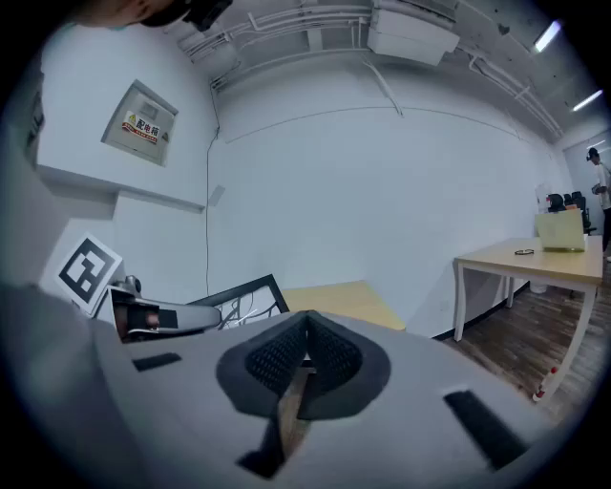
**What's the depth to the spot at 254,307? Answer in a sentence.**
From where the picture was taken, the spot at 254,307 is about 0.197 metres away.

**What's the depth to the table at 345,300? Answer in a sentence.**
From where the picture was taken, the table at 345,300 is about 0.676 metres away.

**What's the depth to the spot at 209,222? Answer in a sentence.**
From where the picture was taken, the spot at 209,222 is about 1.118 metres away.

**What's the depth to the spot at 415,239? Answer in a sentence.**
From where the picture was taken, the spot at 415,239 is about 0.891 metres away.

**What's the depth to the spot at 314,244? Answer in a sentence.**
From where the picture was taken, the spot at 314,244 is about 0.999 metres away.

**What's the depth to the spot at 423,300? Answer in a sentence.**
From where the picture was taken, the spot at 423,300 is about 0.871 metres away.

